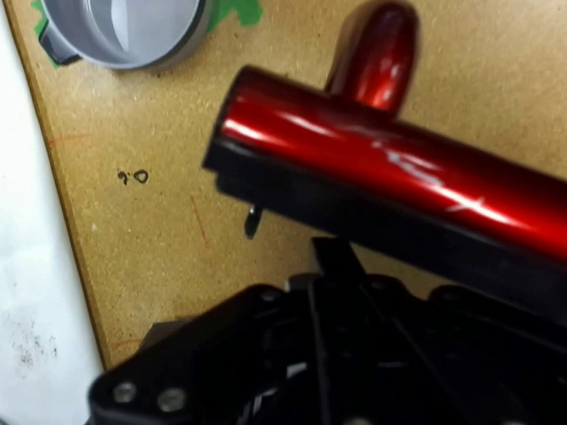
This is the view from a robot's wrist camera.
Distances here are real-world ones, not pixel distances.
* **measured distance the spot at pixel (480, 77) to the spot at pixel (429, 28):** 5.7 cm
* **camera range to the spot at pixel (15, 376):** 45.6 cm
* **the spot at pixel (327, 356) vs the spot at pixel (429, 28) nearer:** The spot at pixel (327, 356)
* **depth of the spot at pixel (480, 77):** 36.2 cm
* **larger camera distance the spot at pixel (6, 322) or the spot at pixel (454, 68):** The spot at pixel (6, 322)
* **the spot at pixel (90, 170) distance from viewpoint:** 40.2 cm
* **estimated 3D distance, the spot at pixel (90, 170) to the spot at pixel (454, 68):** 33.3 cm
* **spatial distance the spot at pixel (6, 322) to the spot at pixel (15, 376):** 6.5 cm
